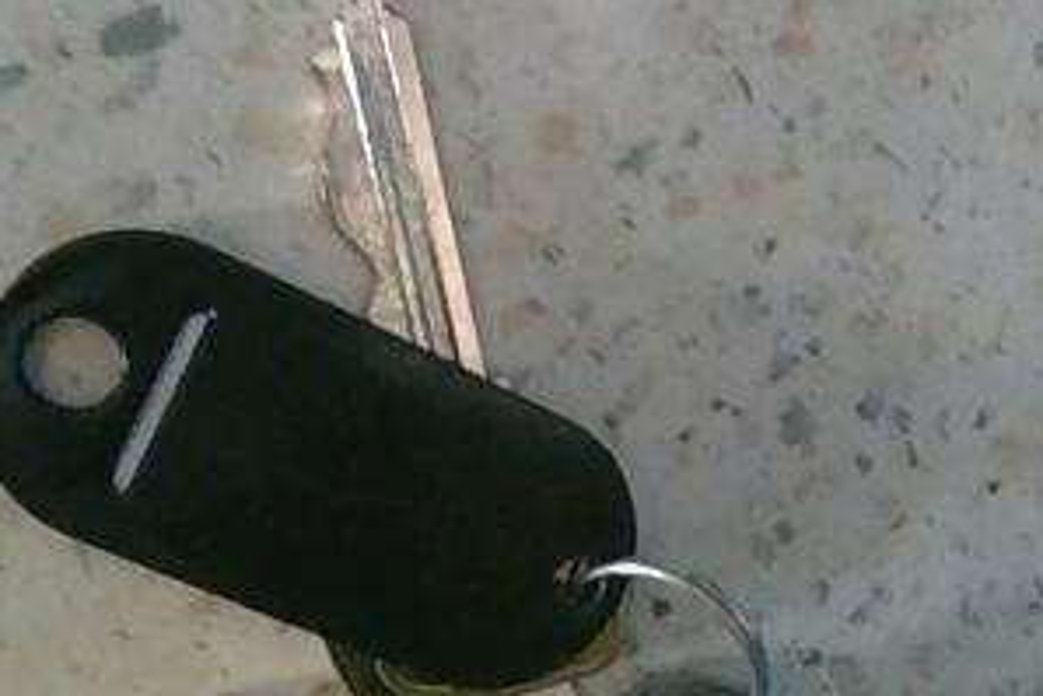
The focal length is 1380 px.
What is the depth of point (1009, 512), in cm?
12.3
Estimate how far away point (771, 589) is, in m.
0.116
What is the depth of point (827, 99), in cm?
10.9
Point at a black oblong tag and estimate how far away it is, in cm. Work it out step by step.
Pixel: (299, 459)
Edge pixels: (234, 602), (372, 327)
Apparent span = sqrt((372 - 234)^2 + (602 - 327)^2) = 308 px
Real span: about 2.2 cm
Depth = focal length * real span / apparent span = 1380 * 2.2 / 308 = 9.9 cm
